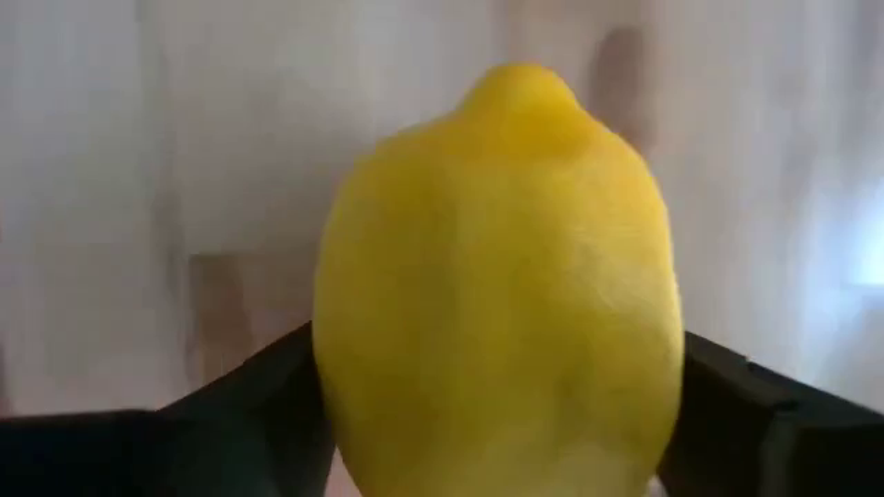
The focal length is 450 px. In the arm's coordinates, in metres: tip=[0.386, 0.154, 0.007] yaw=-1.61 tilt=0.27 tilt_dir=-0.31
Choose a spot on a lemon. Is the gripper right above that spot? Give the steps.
Lemon: pixel (499, 278)
Where the gripper would land: (492, 326)
Gap right in the image ≈ -0.007 m
Gap up in the image ≈ 0.019 m
Image right, in the arm's axes = (cos(yaw), sin(yaw)) = (cos(-1.61), sin(-1.61)) = (-0.039, -0.999)
Image up, in the arm's axes = (-sin(yaw), cos(yaw)) = (0.999, -0.039)
Move = gap right * image right + gap up * image up = -0.007 * (-0.039, -0.999) + 0.019 * (0.999, -0.039) = (0.019, 0.006) m
Target = tip + move = (0.386, 0.154) + (0.019, 0.006) = (0.405, 0.160) m
Distance to move = sqrt(0.019^2 + 0.006^2) = 0.01992 m
Lined up (within 0.02 m)? 0.01992 < 0.02, so yes
